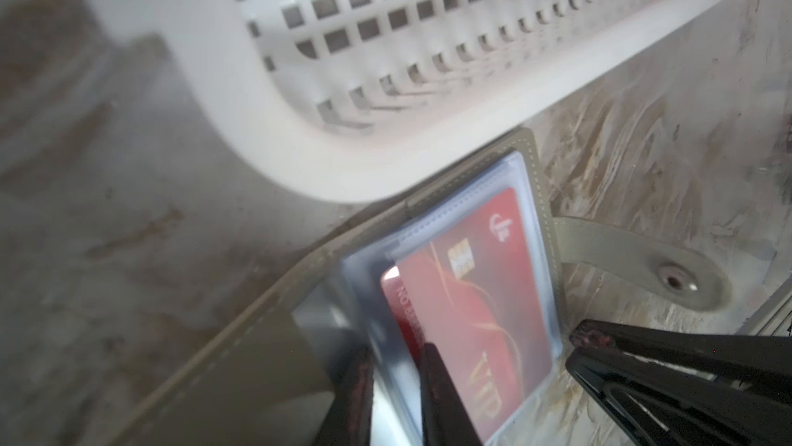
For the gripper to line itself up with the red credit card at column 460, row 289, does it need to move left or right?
Right.
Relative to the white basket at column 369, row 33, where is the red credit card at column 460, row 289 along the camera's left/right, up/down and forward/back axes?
Right by 28 mm, then down by 70 mm, then forward by 17 mm.
